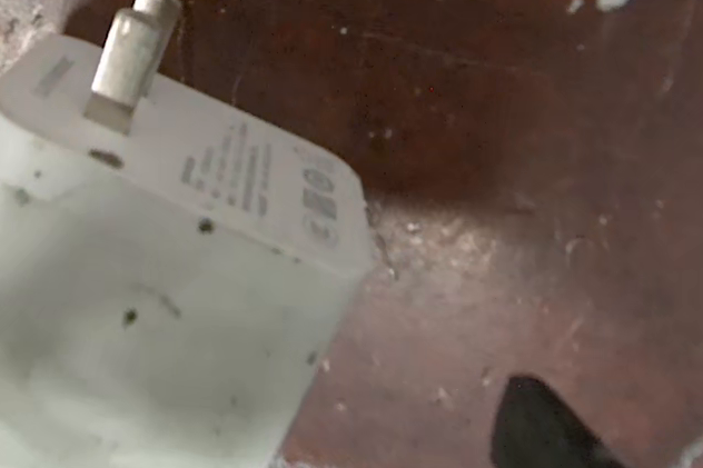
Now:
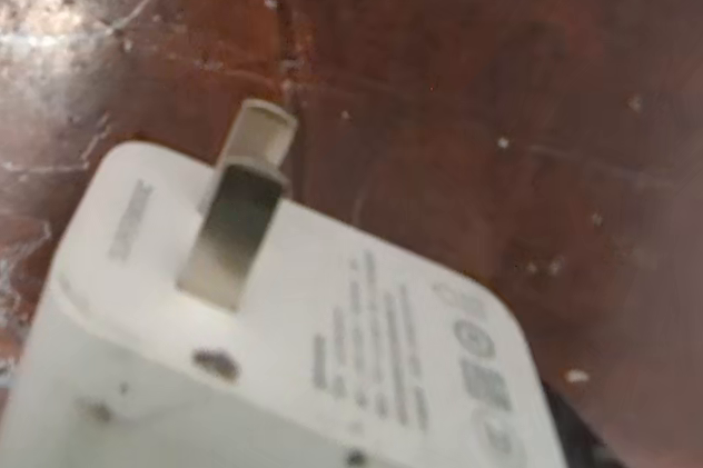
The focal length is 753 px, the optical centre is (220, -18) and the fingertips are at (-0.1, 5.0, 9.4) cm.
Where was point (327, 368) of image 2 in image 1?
[193, 174]
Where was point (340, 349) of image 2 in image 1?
[207, 167]
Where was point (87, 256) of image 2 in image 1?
[16, 89]
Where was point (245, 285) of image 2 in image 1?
[134, 115]
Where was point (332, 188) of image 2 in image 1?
[214, 72]
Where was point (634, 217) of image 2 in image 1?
[446, 89]
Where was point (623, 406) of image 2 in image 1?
[449, 252]
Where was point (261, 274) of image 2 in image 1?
[148, 110]
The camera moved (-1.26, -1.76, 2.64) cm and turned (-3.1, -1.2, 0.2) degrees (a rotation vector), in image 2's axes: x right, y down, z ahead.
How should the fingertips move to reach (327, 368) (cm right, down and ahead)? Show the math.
Match in image 1: (193, 174)
Lens distortion: small
With the camera's turn undone = (193, 174) rotated by (3.1, 1.2, -0.2) degrees = (210, 131)
Disparity in y = 131 - 368 = -237 px
Pixels from centre = 131 - (-18) = 149 px
Depth = (focal length × move down - pixels from centre × move ahead) / disparity = (753 × (-1.76) - 149 × 2.64) / (-237) = (-1325.28 - 393.36) / (-237) = -1718.64 / (-237) = 7.3 cm
Right of the camera ≈ 1.0 cm
Down from the camera ≈ 3.5 cm
From the fingertips = (right, down, depth) - fingertips = (1.0, 3.5, 7.3) - (-0.1, 5.0, 9.4) = (1.1, -1.5, -2.1) cm
Is that point where the fingertips would close? no
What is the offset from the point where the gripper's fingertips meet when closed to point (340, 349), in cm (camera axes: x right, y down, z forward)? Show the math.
Match in image 1: (207, 167)
Lens distortion: small
With the camera's turn undone = (207, 167) rotated by (3.1, 1.2, -0.2) degrees = (223, 124)
Disparity in y = 124 - 349 = -225 px
Pixels from centre = 124 - (-18) = 142 px
Depth = (focal length × move down - pixels from centre × move ahead) / disparity = (753 × (-1.76) - 142 × 2.64) / (-225) = (-1325.28 - 374.88) / (-225) = -1700.16 / (-225) = 7.6 cm
Right of the camera ≈ 1.2 cm
Down from the camera ≈ 3.5 cm
From the fingertips = (right, down, depth) - fingertips = (1.2, 3.5, 7.6) - (-0.1, 5.0, 9.4) = (1.3, -1.5, -1.8) cm
Is that point where the fingertips would close? no
